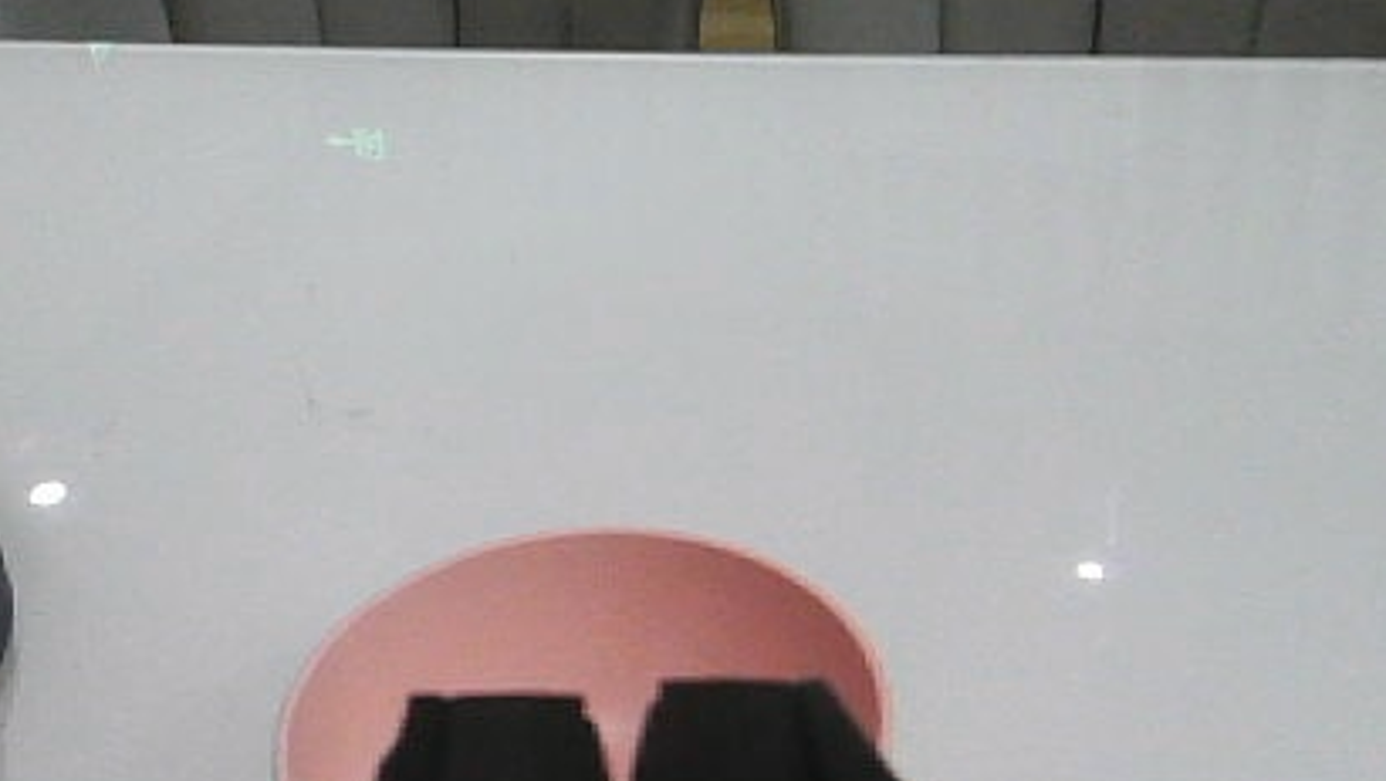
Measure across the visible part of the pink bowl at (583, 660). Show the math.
True size ≈ 13.5 cm
Opposite edges: (282, 736), (843, 612)
Size in pixels = √((843 - 282)² + (736 - 612)²) = 575 px
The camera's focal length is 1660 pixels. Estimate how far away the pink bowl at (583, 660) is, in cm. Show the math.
Distance from the camera = focal length · true size / size in pixels = 1660 · 13.5 / 575 = 39.0 cm
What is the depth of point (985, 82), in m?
0.852
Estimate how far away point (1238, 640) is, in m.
0.464
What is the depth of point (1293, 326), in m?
0.613
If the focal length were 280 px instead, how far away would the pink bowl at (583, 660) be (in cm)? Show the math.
Distance from the camera = focal length · true size / size in pixels = 280 · 13.5 / 575 = 6.6 cm
